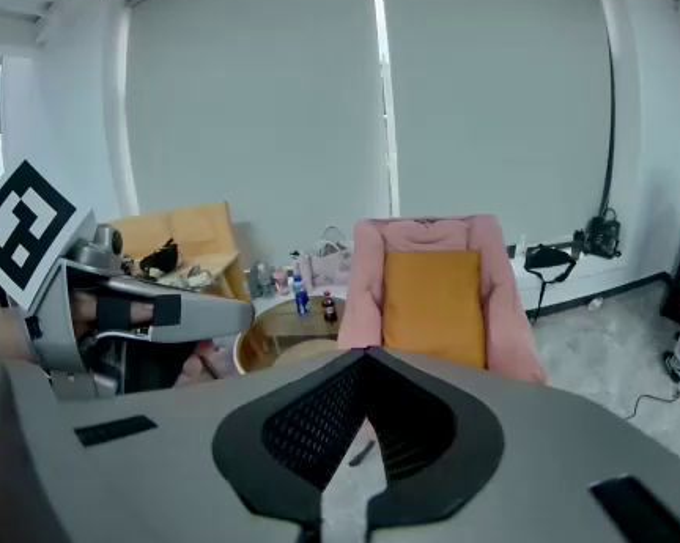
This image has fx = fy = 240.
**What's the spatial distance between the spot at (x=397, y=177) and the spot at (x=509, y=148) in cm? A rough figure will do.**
73 centimetres

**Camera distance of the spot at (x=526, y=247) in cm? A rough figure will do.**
131 centimetres

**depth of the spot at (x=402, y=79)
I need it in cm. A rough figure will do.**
96 centimetres

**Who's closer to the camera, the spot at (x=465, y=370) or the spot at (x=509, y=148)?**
The spot at (x=465, y=370)

